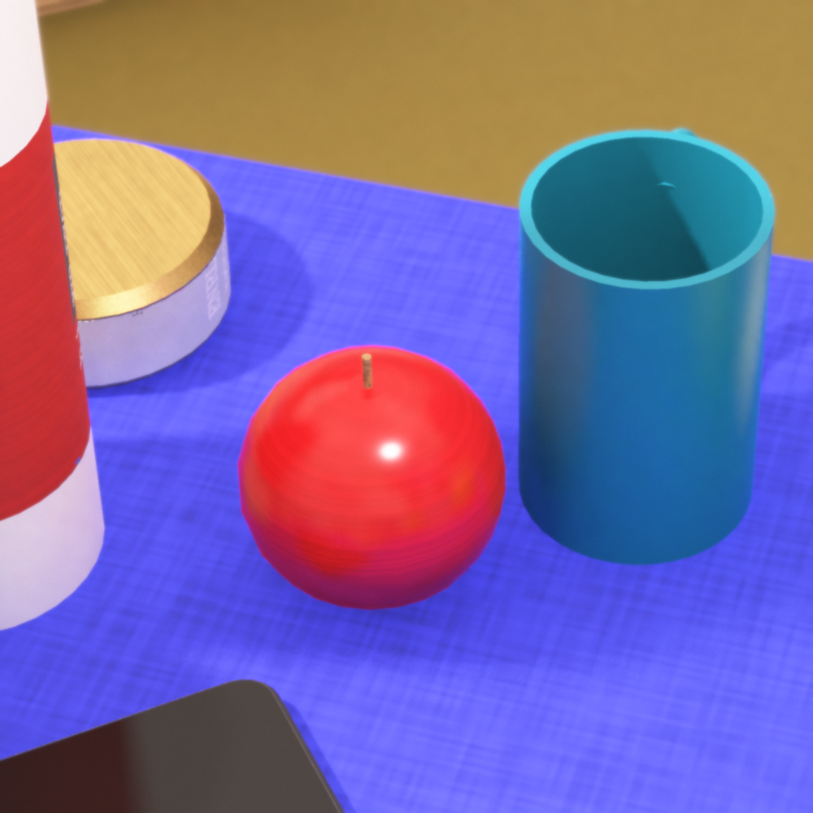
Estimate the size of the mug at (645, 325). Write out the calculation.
Physical span ≈ 12.0 cm
Edges: (643, 564), (647, 130)
Apparent span = √((647 − 643)² + (564 − 130)²) = 434 px
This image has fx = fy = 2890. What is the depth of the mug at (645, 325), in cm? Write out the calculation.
Depth = focal length × physical span / apparent span = 2890 × 12.0 / 434 = 79.9 cm
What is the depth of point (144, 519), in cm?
81.7
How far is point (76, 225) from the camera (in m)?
0.860
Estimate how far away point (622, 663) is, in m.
0.772
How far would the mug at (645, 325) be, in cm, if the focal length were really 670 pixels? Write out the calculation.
Depth = focal length × physical span / apparent span = 670 × 12.0 / 434 = 18.5 cm
